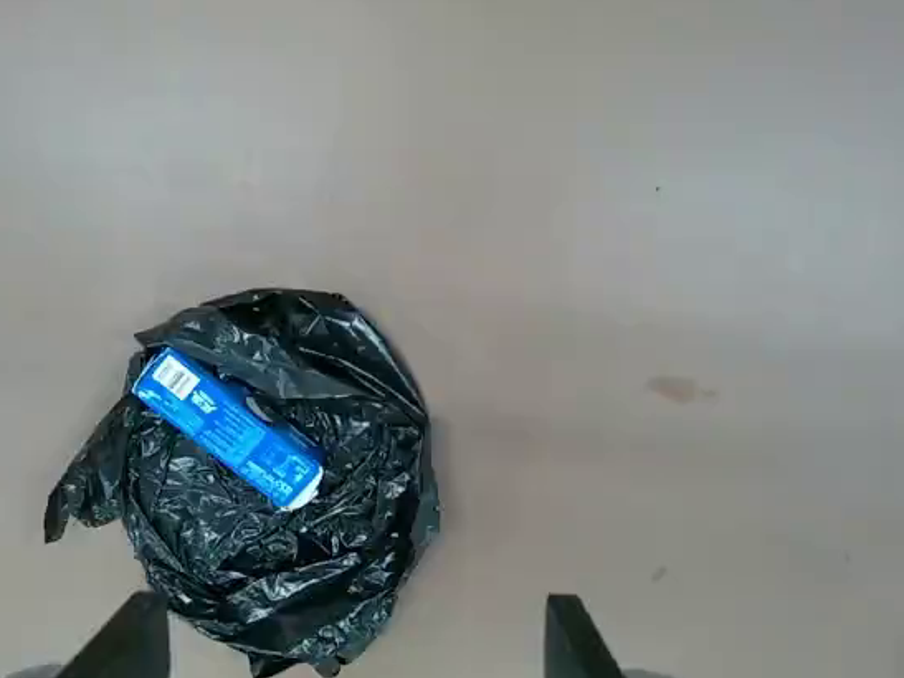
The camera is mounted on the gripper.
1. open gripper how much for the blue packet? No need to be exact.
57mm
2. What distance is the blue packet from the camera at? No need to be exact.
574mm
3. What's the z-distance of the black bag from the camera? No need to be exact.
660mm
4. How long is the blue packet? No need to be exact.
188mm
